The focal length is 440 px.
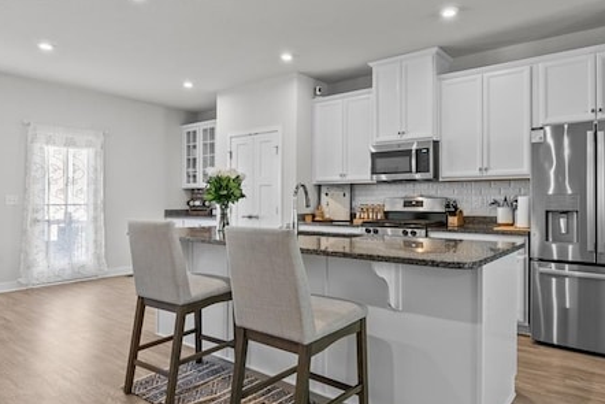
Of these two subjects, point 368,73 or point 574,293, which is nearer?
point 574,293

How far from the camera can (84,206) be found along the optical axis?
643 centimetres

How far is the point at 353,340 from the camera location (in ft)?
7.77

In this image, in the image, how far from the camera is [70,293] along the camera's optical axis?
5523mm

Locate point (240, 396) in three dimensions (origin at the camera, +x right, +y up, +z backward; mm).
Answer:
(-273, -869, -1970)

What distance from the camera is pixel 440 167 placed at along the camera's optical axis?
446 centimetres

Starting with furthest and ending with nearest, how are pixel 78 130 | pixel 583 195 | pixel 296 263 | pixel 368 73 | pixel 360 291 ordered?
pixel 78 130 > pixel 368 73 > pixel 583 195 > pixel 360 291 > pixel 296 263

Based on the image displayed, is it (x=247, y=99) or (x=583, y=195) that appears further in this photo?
(x=247, y=99)

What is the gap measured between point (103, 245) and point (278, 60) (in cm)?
381

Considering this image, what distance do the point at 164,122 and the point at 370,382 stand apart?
20.6 feet

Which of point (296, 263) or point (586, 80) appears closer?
point (296, 263)

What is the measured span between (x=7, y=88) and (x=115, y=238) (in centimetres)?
242

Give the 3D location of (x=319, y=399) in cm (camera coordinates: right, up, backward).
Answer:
(10, -114, -251)

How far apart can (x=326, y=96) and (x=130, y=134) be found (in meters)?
3.33

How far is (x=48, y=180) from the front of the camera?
6078mm

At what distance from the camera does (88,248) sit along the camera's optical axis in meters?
6.46

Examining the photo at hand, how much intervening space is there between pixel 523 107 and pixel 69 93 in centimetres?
581

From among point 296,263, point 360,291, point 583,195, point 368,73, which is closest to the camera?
point 296,263

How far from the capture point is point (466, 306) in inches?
77.9

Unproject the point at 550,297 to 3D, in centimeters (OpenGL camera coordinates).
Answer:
(199, -77, -335)

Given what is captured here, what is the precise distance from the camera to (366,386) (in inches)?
81.9

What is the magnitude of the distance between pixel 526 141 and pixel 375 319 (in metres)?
2.57

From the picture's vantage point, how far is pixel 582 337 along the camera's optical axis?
3.19 meters
